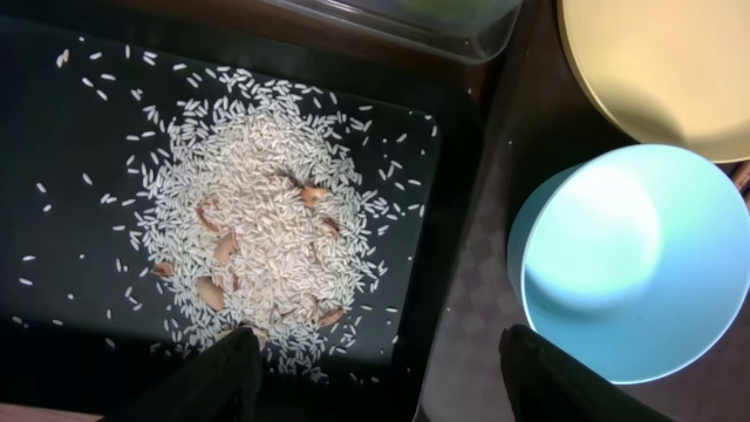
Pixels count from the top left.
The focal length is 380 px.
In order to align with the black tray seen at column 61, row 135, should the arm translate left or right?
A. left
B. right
A
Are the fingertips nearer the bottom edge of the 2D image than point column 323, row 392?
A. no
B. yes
A
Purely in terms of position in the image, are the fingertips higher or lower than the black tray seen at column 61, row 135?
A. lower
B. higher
A
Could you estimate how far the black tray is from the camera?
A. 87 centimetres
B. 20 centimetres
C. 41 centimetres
B
